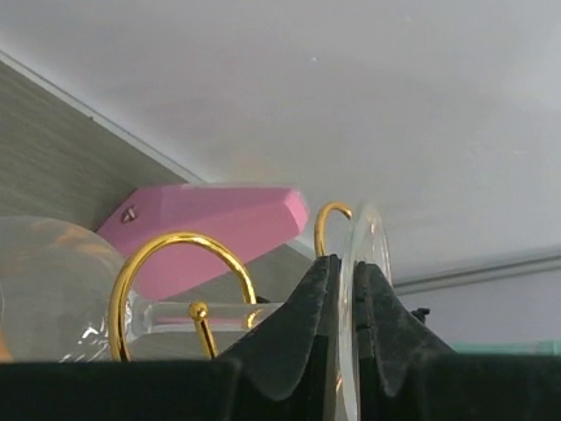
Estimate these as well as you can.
<question>What's the range from the camera to the point at (x=556, y=114) in centimetres? Round it. Format: JSON</question>
<answer>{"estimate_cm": 62}</answer>
<question>Let me know the depth of the point at (x=462, y=220). In centimetres, please. Round it. Format: JSON</question>
<answer>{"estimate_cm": 89}</answer>
<question>What's the distance to the point at (x=96, y=256) from the camera position in centimetres? Round it. Format: JSON</question>
<answer>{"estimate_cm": 44}</answer>
<question>Tell me how far into the scene the point at (x=191, y=60) sits, measured from the camera. In centimetres, please. Round it. Format: JSON</question>
<answer>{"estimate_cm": 55}</answer>
<question>Length of the straight line joining the point at (x=283, y=194) and the point at (x=96, y=256) in centimetres? Round it. Format: JSON</question>
<answer>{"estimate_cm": 17}</answer>
<question>Give me the depth of the point at (x=449, y=313). In centimetres, please. Round it. Format: JSON</question>
<answer>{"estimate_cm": 111}</answer>
